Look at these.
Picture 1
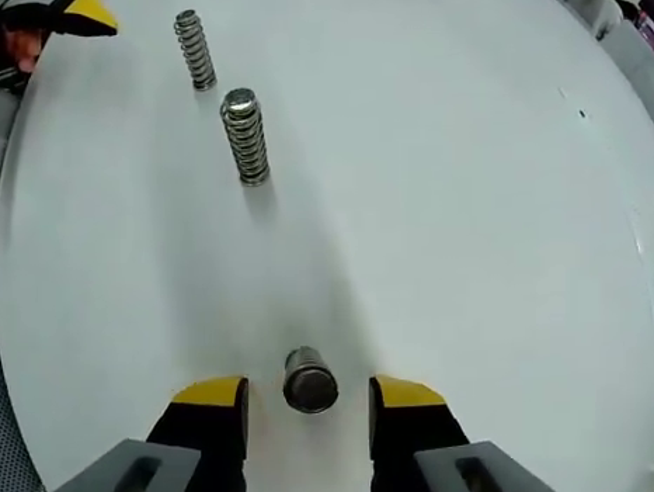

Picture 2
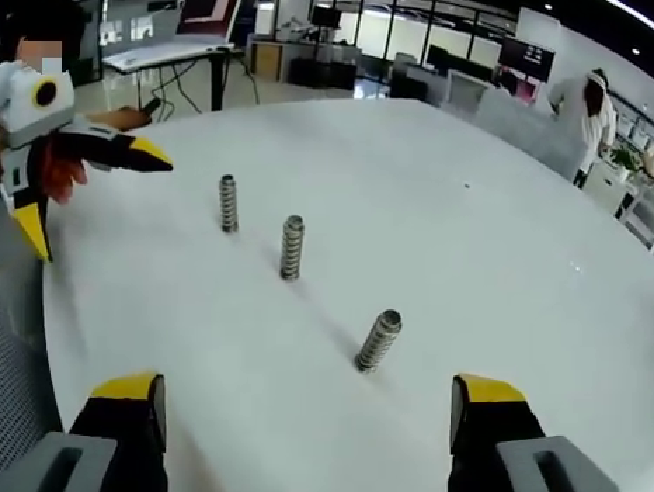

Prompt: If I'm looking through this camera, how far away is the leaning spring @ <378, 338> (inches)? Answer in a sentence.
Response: Its depth is about 6.7 inches.

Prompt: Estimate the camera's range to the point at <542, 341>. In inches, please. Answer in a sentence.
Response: I'd say 9.1 inches.

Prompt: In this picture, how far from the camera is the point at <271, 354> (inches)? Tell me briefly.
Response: Around 7.6 inches.

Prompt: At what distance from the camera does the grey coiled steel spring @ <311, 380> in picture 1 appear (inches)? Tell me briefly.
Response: Roughly 2.9 inches.

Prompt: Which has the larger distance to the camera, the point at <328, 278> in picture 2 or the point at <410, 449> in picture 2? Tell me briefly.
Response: Farther: the point at <328, 278> in picture 2

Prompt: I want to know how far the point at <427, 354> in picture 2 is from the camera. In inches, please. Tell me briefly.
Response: Depth: 8.3 inches.

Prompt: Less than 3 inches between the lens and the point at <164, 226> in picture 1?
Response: no

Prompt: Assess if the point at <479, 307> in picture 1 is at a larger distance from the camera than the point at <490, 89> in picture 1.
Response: no

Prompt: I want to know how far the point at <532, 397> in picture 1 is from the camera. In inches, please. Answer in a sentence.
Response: The depth is 5.3 inches.

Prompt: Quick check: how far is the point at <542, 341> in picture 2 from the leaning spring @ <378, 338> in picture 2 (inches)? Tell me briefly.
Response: approx 8.0 inches

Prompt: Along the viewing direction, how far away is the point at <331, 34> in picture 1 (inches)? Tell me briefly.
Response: Around 7.7 inches.

